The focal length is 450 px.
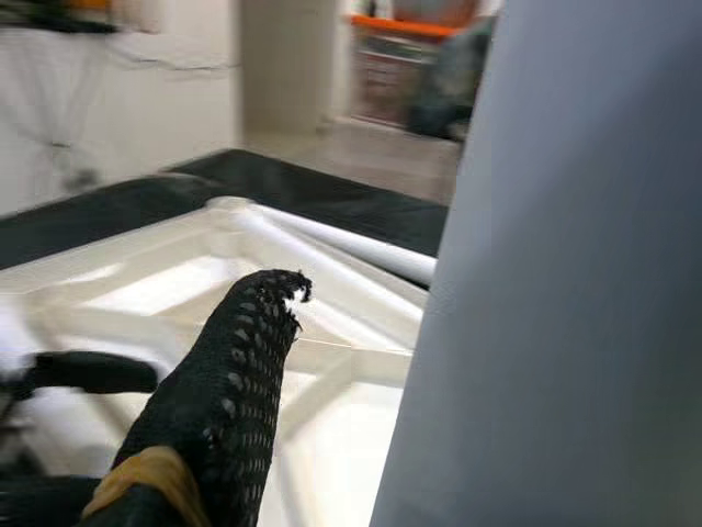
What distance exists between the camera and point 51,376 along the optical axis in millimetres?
263

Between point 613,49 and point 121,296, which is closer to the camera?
point 613,49

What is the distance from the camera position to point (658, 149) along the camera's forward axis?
6.9cm

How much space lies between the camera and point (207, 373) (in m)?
0.068

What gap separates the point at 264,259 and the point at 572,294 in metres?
0.487

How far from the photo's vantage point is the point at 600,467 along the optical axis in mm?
54

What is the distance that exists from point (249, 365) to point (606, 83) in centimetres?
7.2

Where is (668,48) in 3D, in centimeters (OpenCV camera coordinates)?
(4.7, -3.2, 6.7)

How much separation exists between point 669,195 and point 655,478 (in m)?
0.042

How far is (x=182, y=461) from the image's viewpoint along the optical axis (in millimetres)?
64

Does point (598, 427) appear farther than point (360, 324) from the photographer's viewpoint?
No

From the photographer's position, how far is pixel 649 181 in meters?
0.070

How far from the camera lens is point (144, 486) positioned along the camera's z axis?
61 millimetres

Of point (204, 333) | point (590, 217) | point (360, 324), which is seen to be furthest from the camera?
point (360, 324)

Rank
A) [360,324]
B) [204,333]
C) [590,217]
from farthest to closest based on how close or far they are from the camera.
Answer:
[360,324] → [204,333] → [590,217]

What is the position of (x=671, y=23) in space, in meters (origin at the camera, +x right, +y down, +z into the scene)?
(0.048, -0.035, 0.067)

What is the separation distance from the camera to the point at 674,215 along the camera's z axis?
0.229 feet

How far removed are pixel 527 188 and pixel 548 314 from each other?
0.097 feet

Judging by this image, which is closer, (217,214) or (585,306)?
(585,306)

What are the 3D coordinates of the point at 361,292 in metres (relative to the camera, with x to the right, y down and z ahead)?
(0.010, 0.035, 0.479)

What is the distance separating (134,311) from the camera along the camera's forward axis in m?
0.443
